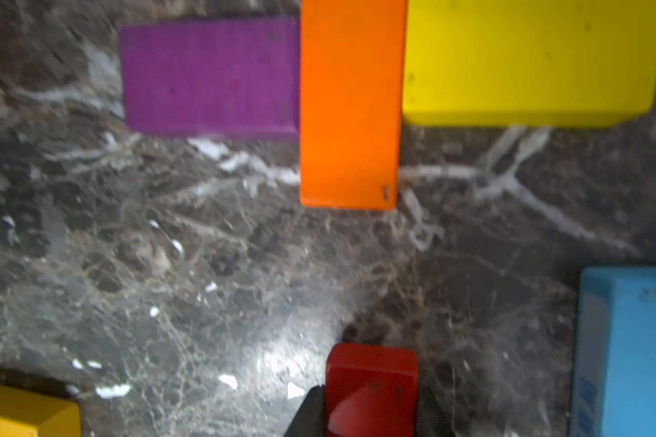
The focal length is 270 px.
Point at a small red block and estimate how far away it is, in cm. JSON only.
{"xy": [369, 367], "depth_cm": 8.5}
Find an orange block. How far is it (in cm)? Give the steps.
Pixel: (349, 104)
Edges: (299, 102), (401, 105)
Size in the image = sqrt((401 - 299)^2 + (105 - 102)^2) = 102 px
True size ≈ 2.9 cm
Depth = focal length * true size / size in the image = 270 * 2.9 / 102 = 7.7 cm
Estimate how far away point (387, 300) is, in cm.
9.6
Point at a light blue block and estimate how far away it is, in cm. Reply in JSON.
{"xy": [649, 373], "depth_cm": 7.3}
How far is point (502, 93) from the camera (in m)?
0.069
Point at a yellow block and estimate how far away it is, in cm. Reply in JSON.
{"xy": [529, 62], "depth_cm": 6.7}
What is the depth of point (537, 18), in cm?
6.6
